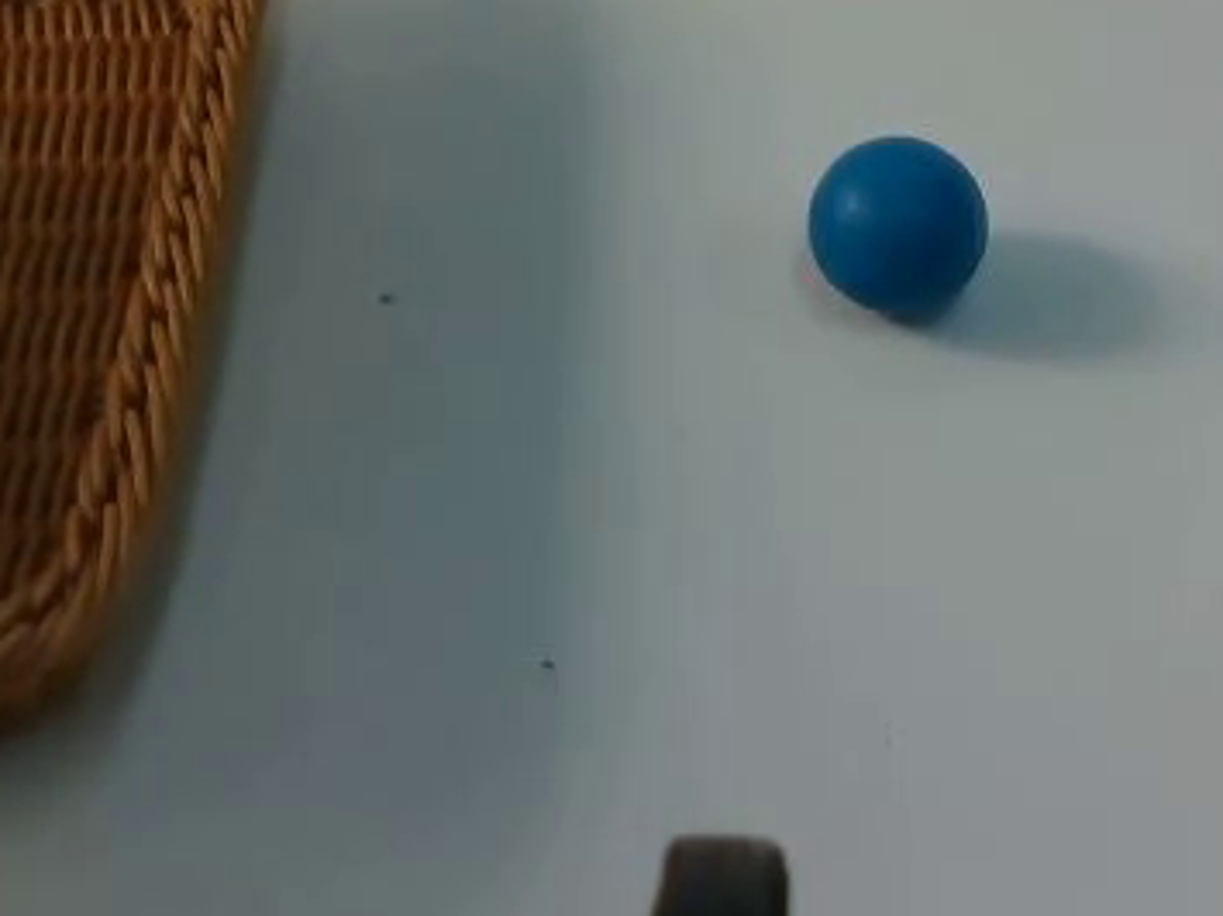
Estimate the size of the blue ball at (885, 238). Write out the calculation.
True size ≈ 4.2 cm
Endpoints: (836, 288), (960, 164)
Size in pixels = √((960 − 836)² + (288 − 164)²) = 175 px
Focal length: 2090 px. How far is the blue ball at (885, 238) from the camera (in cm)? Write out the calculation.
Distance from the camera = focal length × true size ÷ size in pixels = 2090 × 4.2 ÷ 175 = 50.2 cm
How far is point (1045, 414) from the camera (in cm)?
50.6
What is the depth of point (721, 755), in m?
0.447
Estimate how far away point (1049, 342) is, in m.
0.521
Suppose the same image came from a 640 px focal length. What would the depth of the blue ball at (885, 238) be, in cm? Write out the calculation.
Distance from the camera = focal length × true size ÷ size in pixels = 640 × 4.2 ÷ 175 = 15.4 cm
